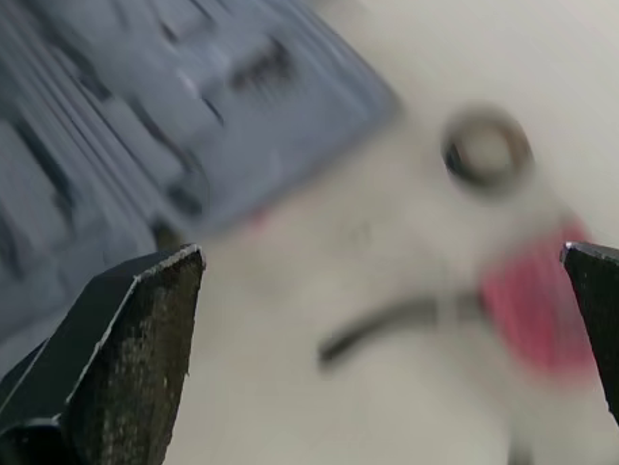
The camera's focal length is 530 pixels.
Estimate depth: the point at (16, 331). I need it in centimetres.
21.4 cm

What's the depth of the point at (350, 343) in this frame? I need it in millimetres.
222 mm

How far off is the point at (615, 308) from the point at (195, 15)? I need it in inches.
10.4 in

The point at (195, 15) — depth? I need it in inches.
11.2 in

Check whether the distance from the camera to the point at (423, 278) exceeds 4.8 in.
yes

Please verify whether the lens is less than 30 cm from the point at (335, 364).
yes

